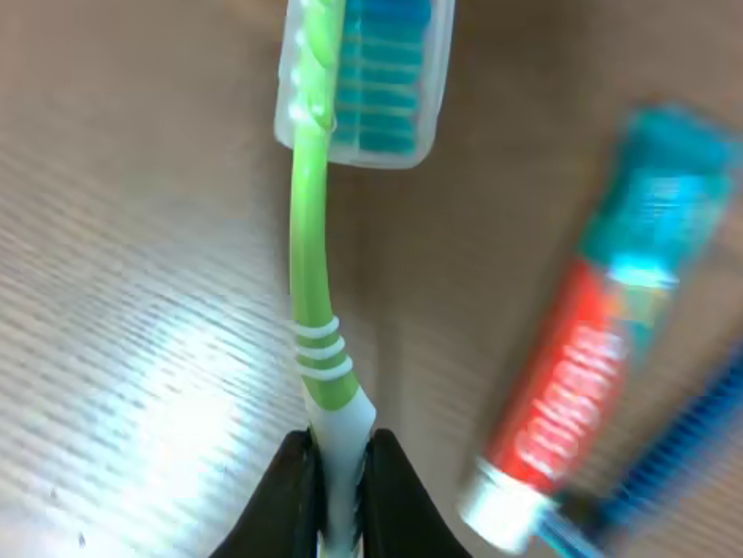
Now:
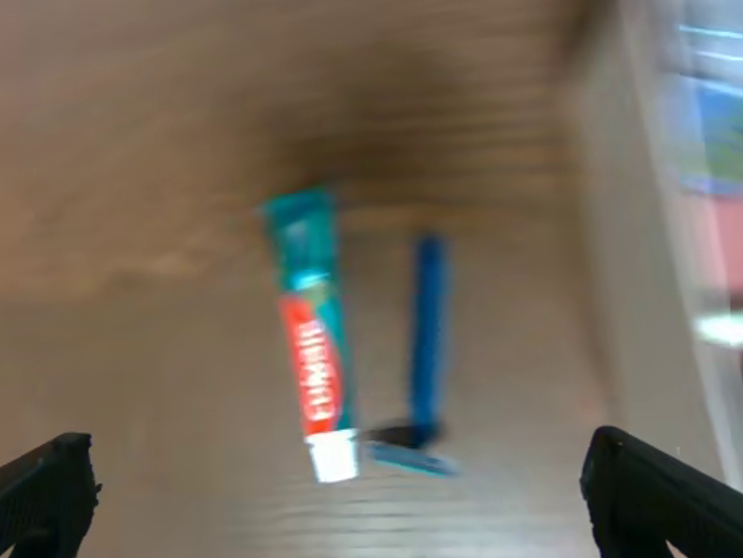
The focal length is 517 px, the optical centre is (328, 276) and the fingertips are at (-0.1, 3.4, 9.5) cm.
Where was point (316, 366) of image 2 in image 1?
[576, 397]
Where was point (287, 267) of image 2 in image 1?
[619, 230]
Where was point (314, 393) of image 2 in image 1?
[549, 431]
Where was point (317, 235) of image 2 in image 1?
[690, 214]
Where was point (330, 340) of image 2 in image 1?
[621, 377]
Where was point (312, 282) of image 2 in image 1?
[645, 282]
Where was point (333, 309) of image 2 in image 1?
[647, 337]
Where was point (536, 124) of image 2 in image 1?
out of view
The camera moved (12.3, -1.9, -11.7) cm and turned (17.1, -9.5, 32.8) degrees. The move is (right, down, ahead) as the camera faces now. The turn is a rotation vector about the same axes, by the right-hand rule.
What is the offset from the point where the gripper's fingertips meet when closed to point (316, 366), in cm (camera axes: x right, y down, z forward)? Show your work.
Same point in image 1: (576, 397)
Lens distortion: small
Corrected for the turn = (576, 397) rotated by (-17.1, 9.5, -32.8) degrees = (794, 370)
Shift in x = 794 - 316 = 478 px
Pixels from centre = 794 - 328 = 466 px
Depth = (focal length * move right - pixels from centre * move ahead) / shift = (517 * 12.3 - 466 * (-11.7)) / 478 = (6359.1 - (-5452.2)) / 478 = 11811.3 / 478 = 24.7 cm
Right of the camera = (x - centre x) * depth / focal length = (316 - 328) * 24.7 / 517 = -0.6 cm
Down from the camera = (y - centre y) * depth / focal length = (366 - 276) * 24.7 / 517 = 4.3 cm
Offset = (right, down, depth) - fingertips = (-0.6, 4.3, 24.7) - (-0.1, 3.4, 9.5) = (-0.5, 0.9, 15.2) cm
Would the fingertips close on that exact spot? no
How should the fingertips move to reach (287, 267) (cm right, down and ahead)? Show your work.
Same point in image 1: (619, 230)
Lens distortion: small
Corrected for the turn = (619, 230) rotated by (-17.1, 9.5, -32.8) degrees = (693, 192)
Shift in x = 693 - 287 = 406 px
Pixels from centre = 693 - 328 = 365 px
Depth = (focal length * move right - pixels from centre * move ahead) / shift = (517 * 12.3 - 365 * (-11.7)) / 406 = (6359.1 - (-4270.5)) / 406 = 10629.6 / 406 = 26.2 cm
Right of the camera = (x - centre x) * depth / focal length = (287 - 328) * 26.2 / 517 = -2.1 cm
Down from the camera = (y - centre y) * depth / focal length = (267 - 276) * 26.2 / 517 = -0.5 cm
Offset = (right, down, depth) - fingertips = (-2.1, -0.5, 26.2) - (-0.1, 3.4, 9.5) = (-2.0, -3.9, 16.7) cm
Would the fingertips close on that exact spot? no
